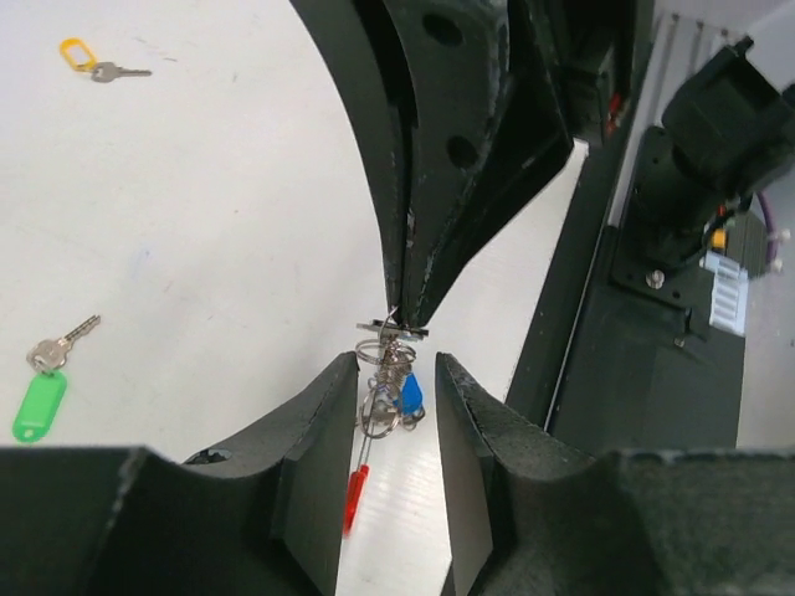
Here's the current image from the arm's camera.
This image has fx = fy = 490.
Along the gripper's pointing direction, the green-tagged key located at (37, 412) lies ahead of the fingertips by 6.6 centimetres.
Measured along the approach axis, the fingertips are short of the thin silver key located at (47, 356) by 10.5 centimetres.
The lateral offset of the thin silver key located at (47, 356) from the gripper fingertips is 24.6 centimetres left.
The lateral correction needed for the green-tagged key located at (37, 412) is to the left.
